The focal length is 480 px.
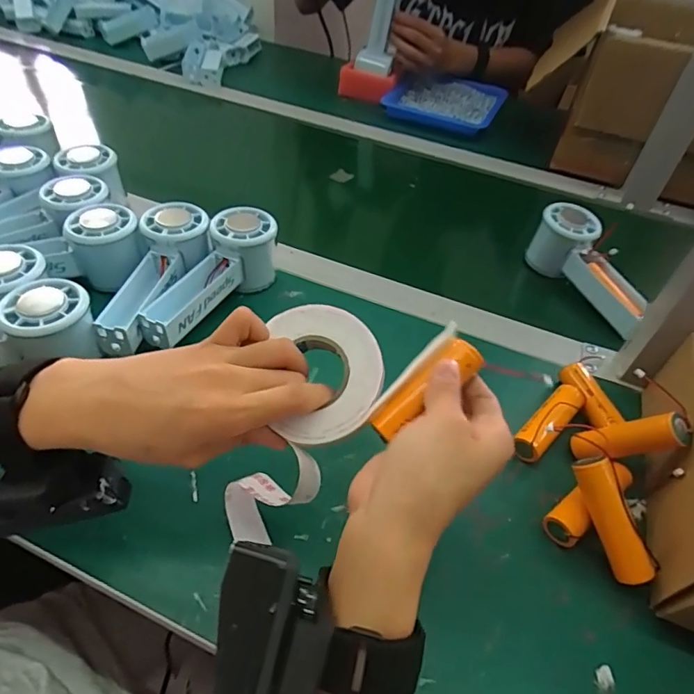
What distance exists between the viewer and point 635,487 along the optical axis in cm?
33.4

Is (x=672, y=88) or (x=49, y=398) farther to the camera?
(x=672, y=88)

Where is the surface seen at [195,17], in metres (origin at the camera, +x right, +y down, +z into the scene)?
(-0.269, -0.585, 0.856)

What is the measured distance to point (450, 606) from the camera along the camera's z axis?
0.894 ft

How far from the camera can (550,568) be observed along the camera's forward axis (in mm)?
295

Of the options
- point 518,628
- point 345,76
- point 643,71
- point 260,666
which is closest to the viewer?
point 260,666

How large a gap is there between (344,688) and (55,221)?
0.427 metres

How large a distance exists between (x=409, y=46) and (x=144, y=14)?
0.512 m

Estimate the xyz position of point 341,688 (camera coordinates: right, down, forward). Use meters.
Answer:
(-0.002, 0.132, 0.186)

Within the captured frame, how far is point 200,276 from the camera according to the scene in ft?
1.351

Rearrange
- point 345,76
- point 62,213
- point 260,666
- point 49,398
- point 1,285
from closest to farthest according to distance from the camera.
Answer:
1. point 260,666
2. point 49,398
3. point 1,285
4. point 62,213
5. point 345,76

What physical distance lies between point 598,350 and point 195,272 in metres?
0.363

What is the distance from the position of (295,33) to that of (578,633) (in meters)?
1.115

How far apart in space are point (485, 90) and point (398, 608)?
0.899 metres

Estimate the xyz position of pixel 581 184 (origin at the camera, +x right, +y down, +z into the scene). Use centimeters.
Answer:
(32.9, -22.8, 67.6)

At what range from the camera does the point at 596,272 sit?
47.7 centimetres

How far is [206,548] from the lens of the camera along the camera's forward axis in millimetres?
290

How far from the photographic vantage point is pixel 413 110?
29.84 inches

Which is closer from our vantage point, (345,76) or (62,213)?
(62,213)

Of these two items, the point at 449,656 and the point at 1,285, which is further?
the point at 1,285

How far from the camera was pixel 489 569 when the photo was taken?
0.289 metres

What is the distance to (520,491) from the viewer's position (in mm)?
329

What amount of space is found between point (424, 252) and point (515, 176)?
1.223ft
